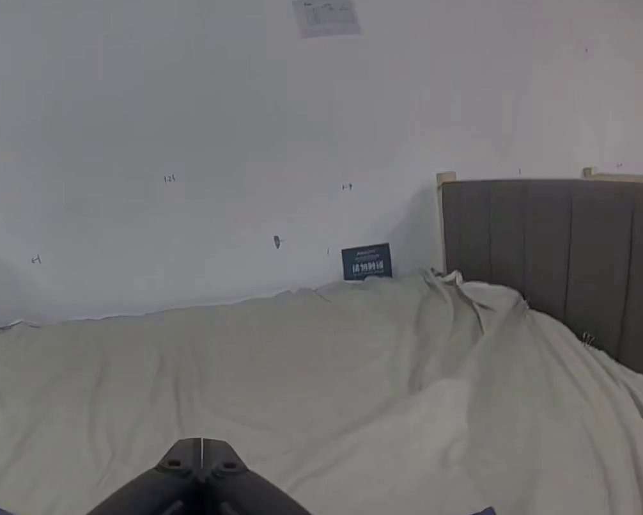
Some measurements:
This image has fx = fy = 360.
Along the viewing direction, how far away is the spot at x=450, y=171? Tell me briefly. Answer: About 124.0 centimetres.
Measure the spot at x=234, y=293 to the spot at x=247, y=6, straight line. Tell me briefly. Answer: It comes to 106.6 centimetres.
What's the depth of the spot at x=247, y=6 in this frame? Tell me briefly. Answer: 111.9 centimetres from the camera.
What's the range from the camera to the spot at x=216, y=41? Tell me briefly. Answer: Close to 112.4 centimetres.
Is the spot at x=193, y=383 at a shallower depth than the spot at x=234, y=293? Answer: Yep
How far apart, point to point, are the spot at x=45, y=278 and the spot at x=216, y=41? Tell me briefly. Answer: I get 114.6 centimetres.
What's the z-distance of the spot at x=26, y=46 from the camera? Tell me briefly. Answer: The depth is 98.0 centimetres.
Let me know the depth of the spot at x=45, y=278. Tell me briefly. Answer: The camera is 114.9 centimetres from the spot at x=45, y=278.
